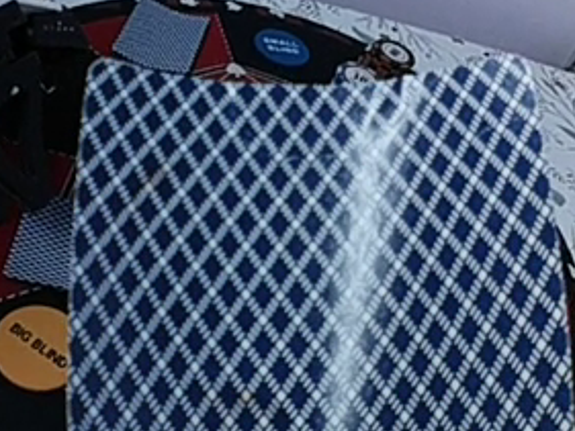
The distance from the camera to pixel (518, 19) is 77 cm.
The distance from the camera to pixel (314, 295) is 7 cm.
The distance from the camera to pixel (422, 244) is 8 cm.
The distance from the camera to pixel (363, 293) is 7 cm.
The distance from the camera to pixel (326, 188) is 8 cm.
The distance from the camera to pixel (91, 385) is 7 cm.
